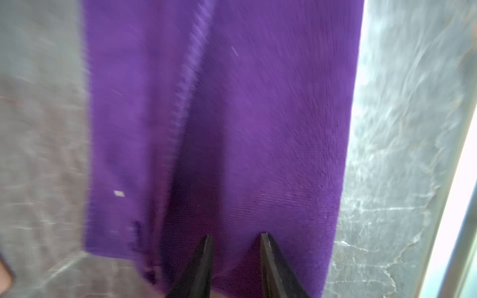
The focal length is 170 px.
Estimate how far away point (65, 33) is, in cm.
11.1
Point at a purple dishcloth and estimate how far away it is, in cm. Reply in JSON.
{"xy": [222, 82], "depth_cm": 9.0}
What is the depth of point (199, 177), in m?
0.105
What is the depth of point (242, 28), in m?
0.084
